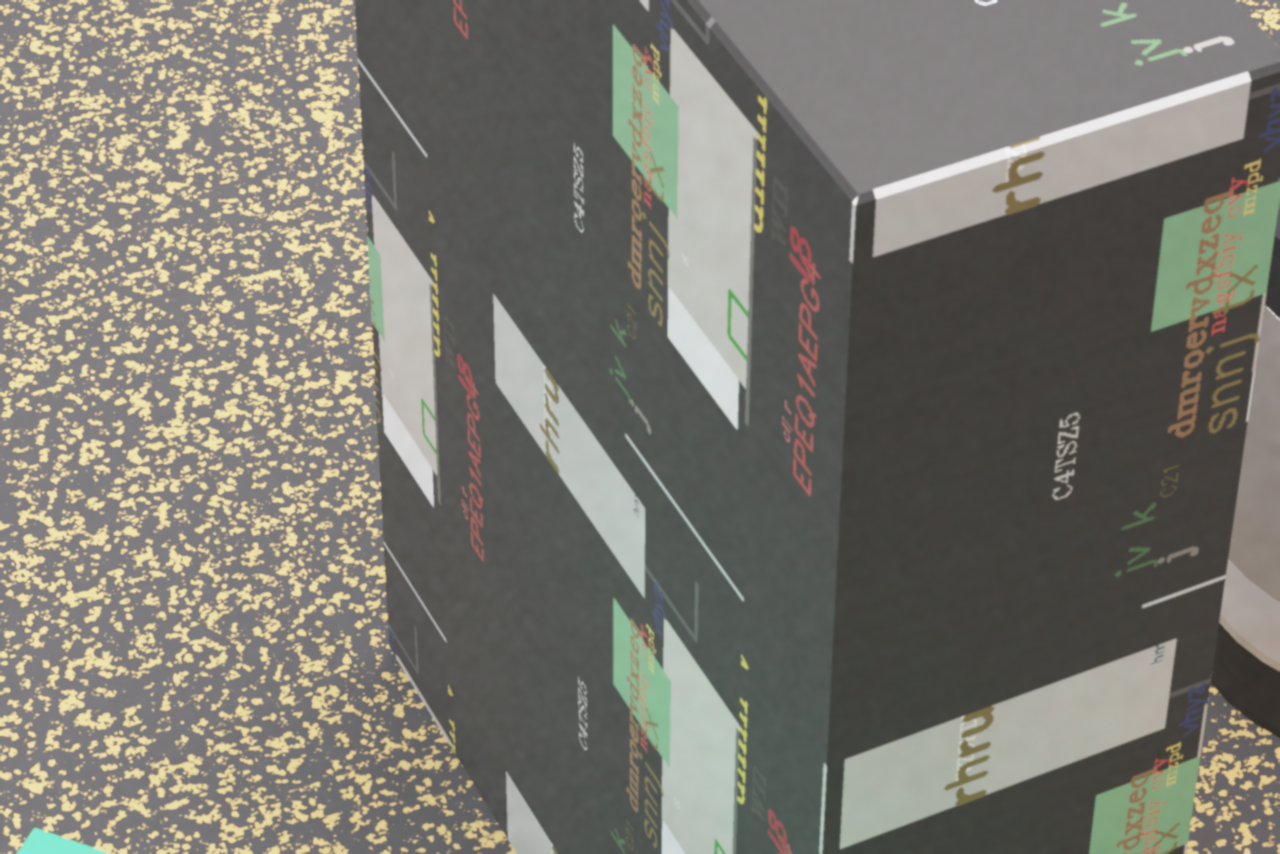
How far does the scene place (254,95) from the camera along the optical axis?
0.819m

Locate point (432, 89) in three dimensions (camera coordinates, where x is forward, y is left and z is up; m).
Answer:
(0.590, 0.030, 0.049)

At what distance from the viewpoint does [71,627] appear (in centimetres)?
71.0

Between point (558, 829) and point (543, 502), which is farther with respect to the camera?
point (558, 829)

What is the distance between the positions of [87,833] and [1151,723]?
20.3 centimetres

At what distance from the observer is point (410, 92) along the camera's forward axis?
60.0 centimetres

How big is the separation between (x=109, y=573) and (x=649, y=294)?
213mm

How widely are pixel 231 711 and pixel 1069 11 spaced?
259 millimetres

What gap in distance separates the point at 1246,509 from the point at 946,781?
14.7cm

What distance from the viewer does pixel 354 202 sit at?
79.5 centimetres

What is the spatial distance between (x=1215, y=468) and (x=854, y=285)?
0.246 ft

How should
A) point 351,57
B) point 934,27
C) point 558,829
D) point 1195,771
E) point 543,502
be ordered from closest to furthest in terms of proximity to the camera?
point 934,27
point 1195,771
point 543,502
point 558,829
point 351,57

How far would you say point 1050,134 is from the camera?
0.471 metres

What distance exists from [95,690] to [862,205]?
0.273 metres

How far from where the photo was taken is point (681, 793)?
0.583 m

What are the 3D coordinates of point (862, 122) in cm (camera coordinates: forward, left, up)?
(47.2, -2.6, 3.5)

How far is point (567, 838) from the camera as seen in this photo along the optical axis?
2.106 feet

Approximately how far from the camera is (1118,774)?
0.556m

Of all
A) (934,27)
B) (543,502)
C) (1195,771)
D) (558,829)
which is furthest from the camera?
(558,829)

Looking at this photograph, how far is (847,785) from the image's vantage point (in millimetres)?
530

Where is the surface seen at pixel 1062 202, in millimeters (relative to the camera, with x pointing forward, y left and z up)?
(478, -49, 26)

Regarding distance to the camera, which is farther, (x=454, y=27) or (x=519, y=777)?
(x=519, y=777)

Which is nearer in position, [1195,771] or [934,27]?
[934,27]
